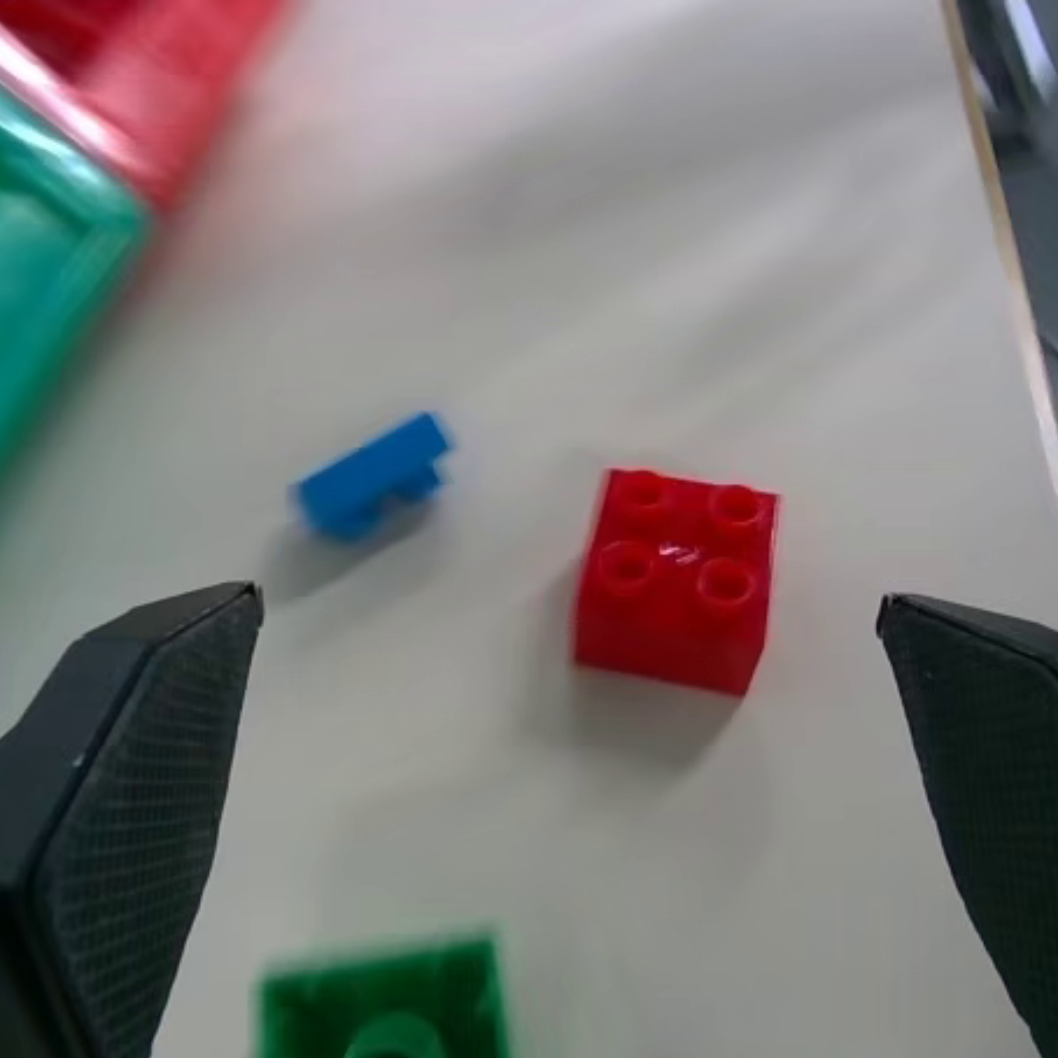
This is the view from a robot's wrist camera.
Prompt: What is the distance between the camera and the blue block located at [374, 474]?
Response: 18.1 centimeters from the camera.

Prompt: What is the distance between the camera and the green block located at [388, 1049]?
Response: 11.4 centimeters from the camera.

Prompt: What is the distance between the camera and the red block located at [676, 581]?
Response: 15.6 centimeters from the camera.

Prompt: Okay, and how long is the blue block located at [374, 474]?
Response: Approximately 3.3 centimeters.

Prompt: Is the red block located at [676, 581] small enough across to fit a 1.6 centimeters opening? Yes or no?
Response: no

Prompt: How wide should I open the fingers to get around the blue block located at [374, 474]?
Response: Best guess: 1.5 centimeters.

Prompt: Quick check: how far is the green block located at [388, 1049] from the blue block located at [374, 474]?
Response: Roughly 10.4 centimeters.

